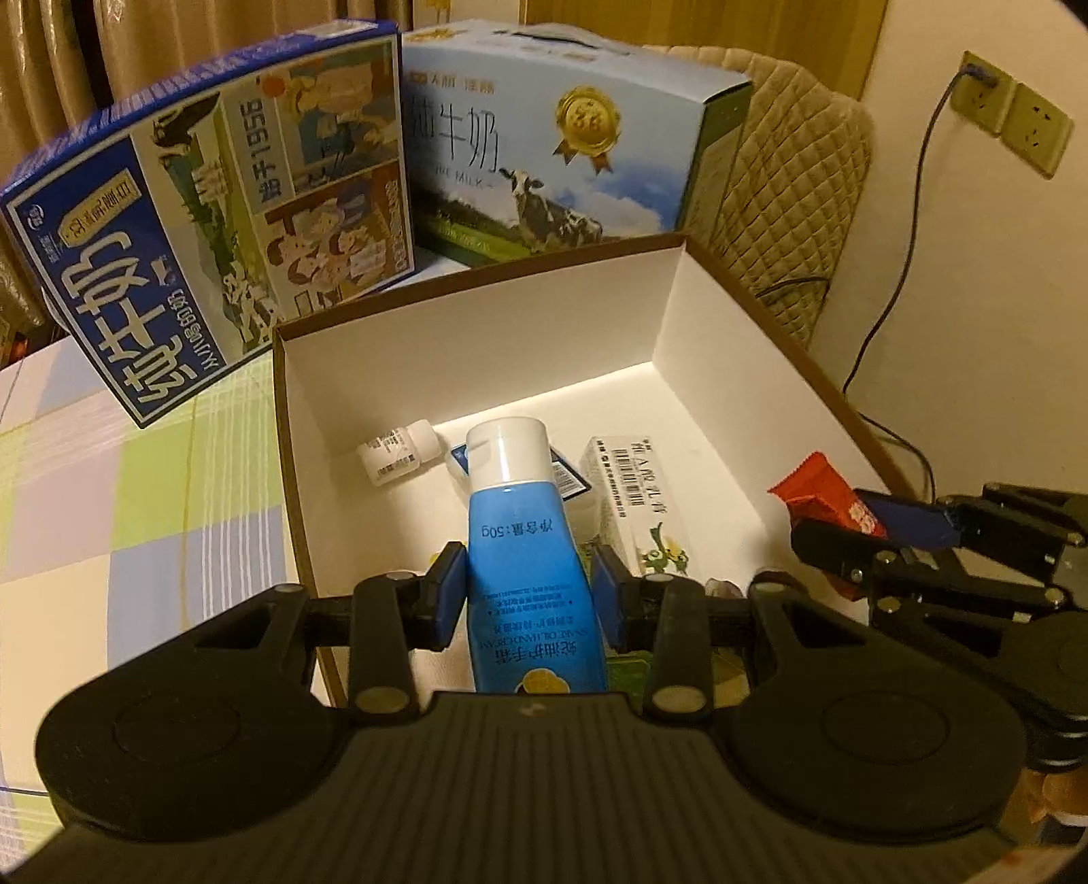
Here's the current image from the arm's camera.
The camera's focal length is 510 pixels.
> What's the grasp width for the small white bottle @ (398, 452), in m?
0.027
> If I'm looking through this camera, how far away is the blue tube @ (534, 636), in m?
0.129
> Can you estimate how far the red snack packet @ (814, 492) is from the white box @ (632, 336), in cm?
19.1
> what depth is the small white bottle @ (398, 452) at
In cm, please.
29.1
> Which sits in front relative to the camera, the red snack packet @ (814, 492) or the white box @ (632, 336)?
red snack packet
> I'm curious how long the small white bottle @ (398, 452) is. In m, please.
0.047
